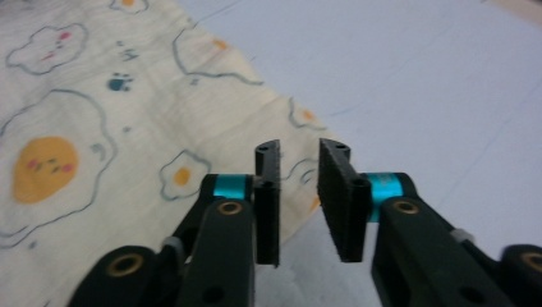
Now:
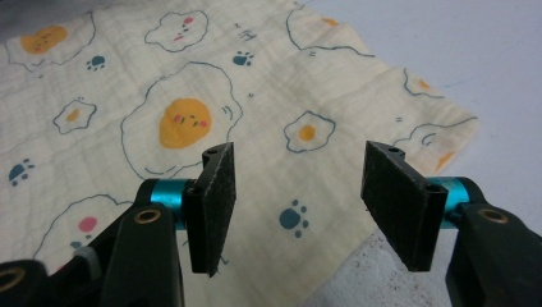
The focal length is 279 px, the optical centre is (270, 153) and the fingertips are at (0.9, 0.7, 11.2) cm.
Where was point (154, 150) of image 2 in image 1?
[3, 205]
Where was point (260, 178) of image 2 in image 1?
[129, 231]
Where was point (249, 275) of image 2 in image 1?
out of view
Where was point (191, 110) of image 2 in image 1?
[51, 152]
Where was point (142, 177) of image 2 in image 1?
out of view
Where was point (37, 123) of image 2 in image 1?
out of view
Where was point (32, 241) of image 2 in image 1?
out of view
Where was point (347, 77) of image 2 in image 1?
[229, 109]
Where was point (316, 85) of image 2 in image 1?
[194, 119]
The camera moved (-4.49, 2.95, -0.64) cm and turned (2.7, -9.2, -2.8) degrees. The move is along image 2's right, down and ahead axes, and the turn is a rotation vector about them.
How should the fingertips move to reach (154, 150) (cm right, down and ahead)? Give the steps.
Same point in image 1: (3, 205)
Lens distortion: small
Without the rotation = (3, 205) rotated by (-2.7, 9.2, 2.8) degrees = (74, 201)
Disparity in x = 74 − 154 = -80 px
Pixels from centre = 74 − 270 = -196 px
Depth = (focal length × move right − pixels from centre × move ahead) ÷ disparity = (279 × (-4.49) − (-196) × (-0.64)) ÷ (-80) = (-1252.71 − 125.44) ÷ (-80) = -1378.15 ÷ (-80) = 17.2 cm
Right of the camera = (x − centre x) × depth ÷ focal length = (154 − 270) × 17.2 ÷ 279 = -7.2 cm
Down from the camera = (y − centre y) × depth ÷ focal length = (150 − 153) × 17.2 ÷ 279 = -0.2 cm
Offset = (right, down, depth) − fingertips = (-7.2, -0.2, 17.2) − (0.9, 0.7, 11.2) = (-8.1, -0.9, 6.0) cm
Between the fingers? no
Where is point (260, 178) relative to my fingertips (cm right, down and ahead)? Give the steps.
Same point in image 1: (129, 231)
Lens distortion: small
Without the rotation = (129, 231) rotated by (-2.7, 9.2, 2.8) degrees = (176, 234)
Disparity in x = 176 − 260 = -84 px
Pixels from centre = 176 − 270 = -94 px
Depth = (focal length × move right − pixels from centre × move ahead) ÷ disparity = (279 × (-4.49) − (-94) × (-0.64)) ÷ (-84) = (-1252.71 − 60.16) ÷ (-84) = -1312.87 ÷ (-84) = 15.6 cm
Right of the camera = (x − centre x) × depth ÷ focal length = (260 − 270) × 15.6 ÷ 279 = -0.6 cm
Down from the camera = (y − centre y) × depth ÷ focal length = (178 − 153) × 15.6 ÷ 279 = 1.4 cm
Offset = (right, down, depth) − fingertips = (-0.6, 1.4, 15.6) − (0.9, 0.7, 11.2) = (-1.5, 0.7, 4.4) cm
Between the fingers? no
